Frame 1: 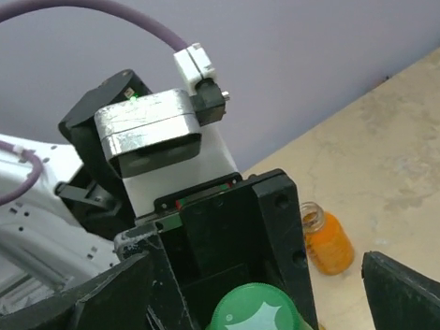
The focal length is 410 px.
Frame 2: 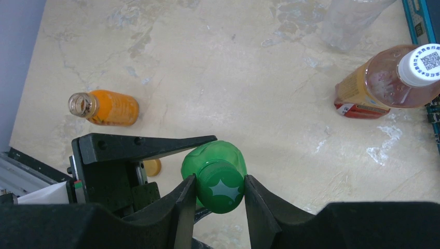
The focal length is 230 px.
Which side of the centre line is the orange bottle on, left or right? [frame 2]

Left

